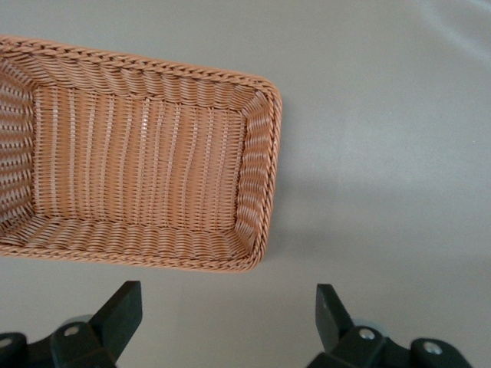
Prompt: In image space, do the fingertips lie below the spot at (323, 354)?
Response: No.

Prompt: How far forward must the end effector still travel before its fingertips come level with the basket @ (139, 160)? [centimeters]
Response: It's 24 cm.

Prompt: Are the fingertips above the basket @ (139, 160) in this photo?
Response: No.

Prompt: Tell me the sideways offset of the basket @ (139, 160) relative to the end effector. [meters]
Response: I'd say 0.14 m left.

